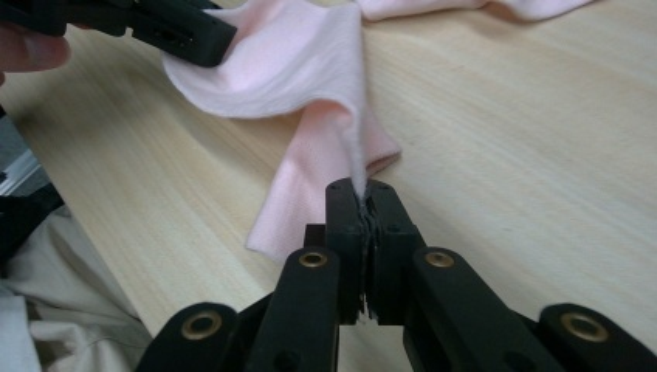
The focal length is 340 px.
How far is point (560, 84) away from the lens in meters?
0.128

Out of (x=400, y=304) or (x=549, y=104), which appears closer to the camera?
(x=400, y=304)

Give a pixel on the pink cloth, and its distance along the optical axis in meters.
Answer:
(310, 70), 0.136 meters

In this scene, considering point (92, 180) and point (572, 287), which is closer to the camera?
point (572, 287)

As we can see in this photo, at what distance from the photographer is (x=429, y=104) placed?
13.8 cm

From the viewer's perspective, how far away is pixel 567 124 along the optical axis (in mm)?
122

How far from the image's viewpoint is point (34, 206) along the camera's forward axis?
0.797ft

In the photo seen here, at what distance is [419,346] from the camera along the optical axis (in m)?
0.068

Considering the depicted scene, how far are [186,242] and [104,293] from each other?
11.7cm

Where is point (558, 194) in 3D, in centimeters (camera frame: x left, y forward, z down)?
(-7.9, 11.4, 0.3)

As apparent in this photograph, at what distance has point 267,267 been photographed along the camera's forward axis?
12.5cm

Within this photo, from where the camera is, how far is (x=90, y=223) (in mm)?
156

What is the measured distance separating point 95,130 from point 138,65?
4.3 centimetres

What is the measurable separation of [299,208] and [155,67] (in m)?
0.135

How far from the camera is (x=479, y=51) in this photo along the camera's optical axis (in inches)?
5.56

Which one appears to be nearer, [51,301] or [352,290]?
[352,290]

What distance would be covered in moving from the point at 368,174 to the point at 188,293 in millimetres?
84

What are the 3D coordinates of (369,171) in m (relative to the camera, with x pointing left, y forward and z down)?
(-0.015, 0.122, -0.005)
